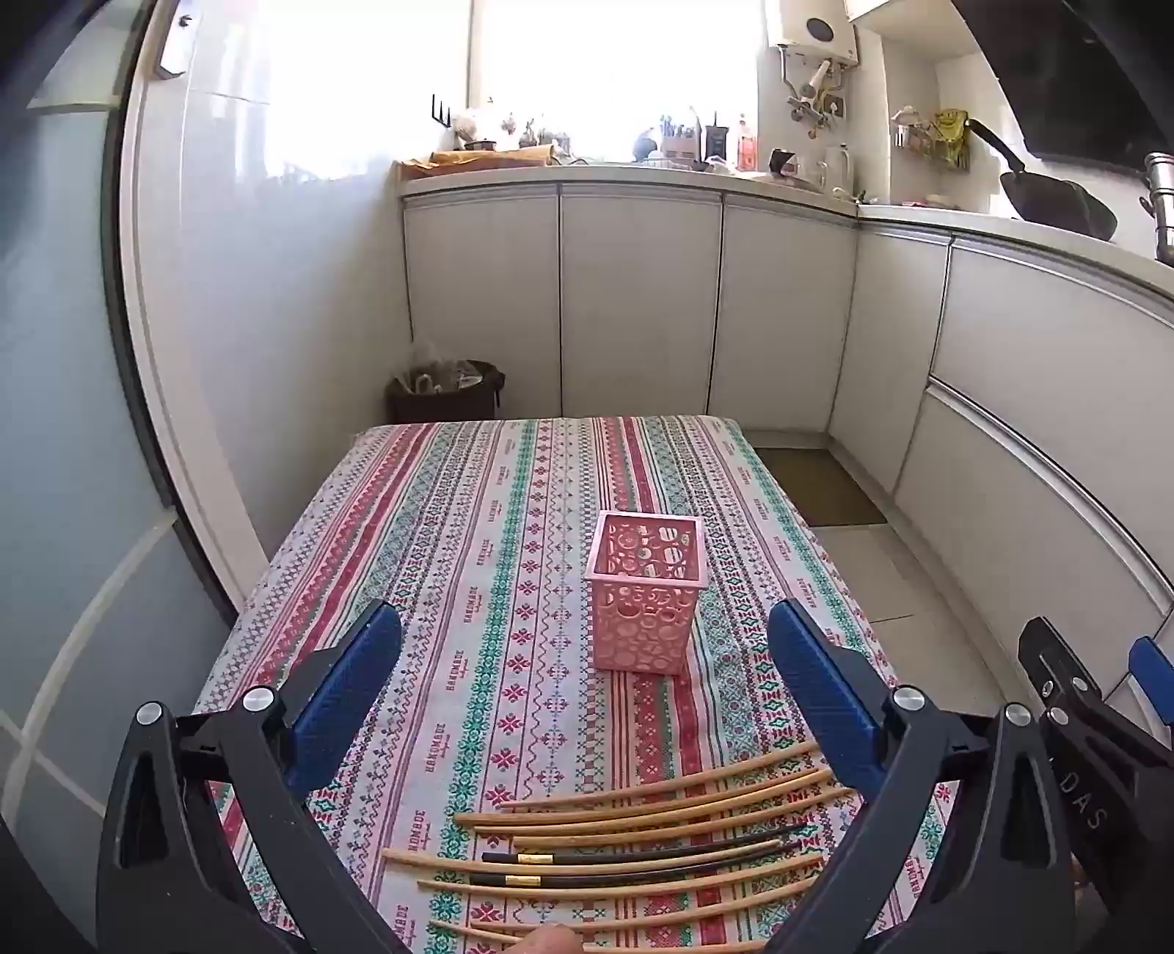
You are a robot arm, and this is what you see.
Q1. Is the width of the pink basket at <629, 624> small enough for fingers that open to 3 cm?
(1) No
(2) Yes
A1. (1) No

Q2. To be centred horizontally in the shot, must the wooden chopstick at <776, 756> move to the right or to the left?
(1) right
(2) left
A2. (2) left

